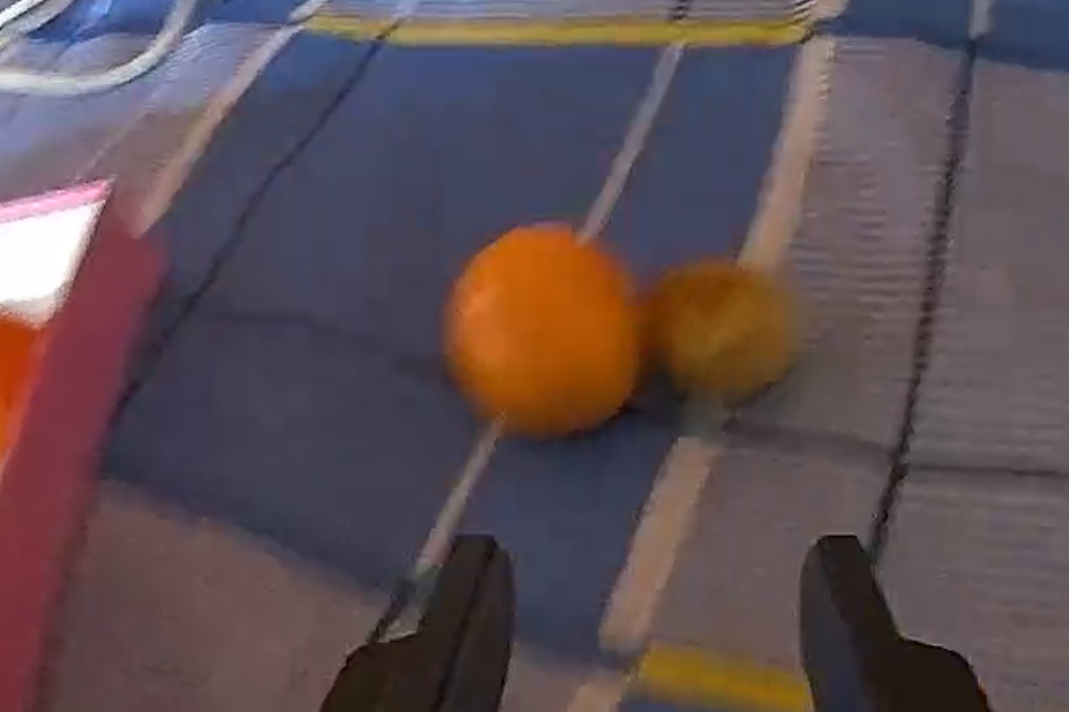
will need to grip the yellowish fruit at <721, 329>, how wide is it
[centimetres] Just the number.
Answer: 2.6
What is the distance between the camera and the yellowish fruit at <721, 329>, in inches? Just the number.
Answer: 6.8
